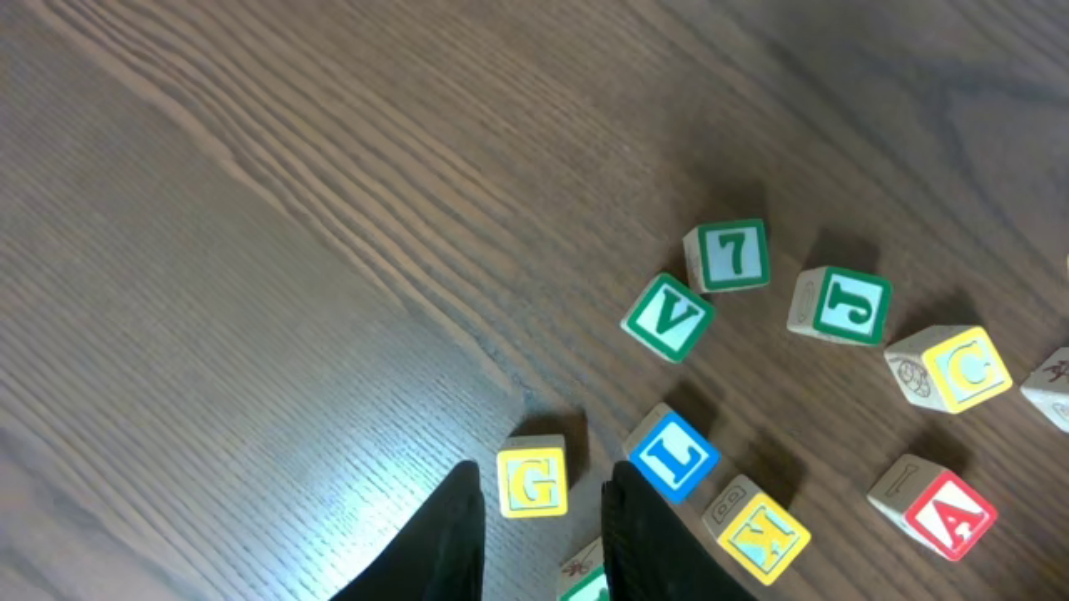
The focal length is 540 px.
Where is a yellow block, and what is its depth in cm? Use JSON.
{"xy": [962, 361], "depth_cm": 23.4}
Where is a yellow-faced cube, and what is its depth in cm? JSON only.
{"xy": [531, 473], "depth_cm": 24.3}
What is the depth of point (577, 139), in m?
0.280
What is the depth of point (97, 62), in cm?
29.9
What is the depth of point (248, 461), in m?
0.283
